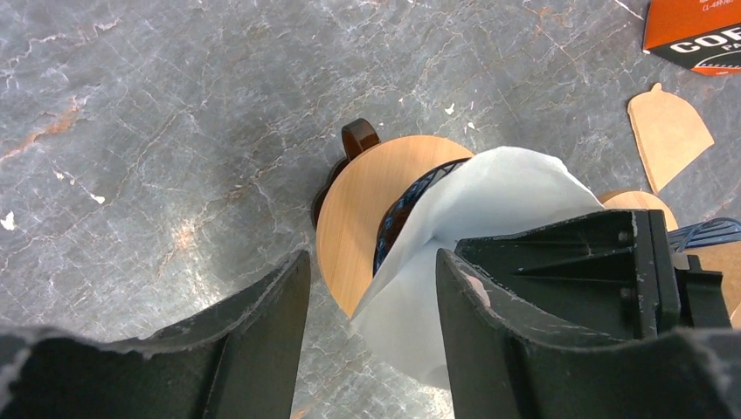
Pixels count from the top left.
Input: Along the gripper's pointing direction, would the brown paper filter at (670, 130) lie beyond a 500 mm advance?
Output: no
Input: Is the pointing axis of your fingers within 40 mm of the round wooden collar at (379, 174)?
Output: yes
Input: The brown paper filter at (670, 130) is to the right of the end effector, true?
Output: yes
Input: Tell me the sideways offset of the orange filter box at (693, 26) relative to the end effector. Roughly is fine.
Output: right 302 mm
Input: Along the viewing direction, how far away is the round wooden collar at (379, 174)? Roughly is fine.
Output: 209 mm
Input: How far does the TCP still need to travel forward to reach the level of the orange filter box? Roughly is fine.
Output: 276 mm
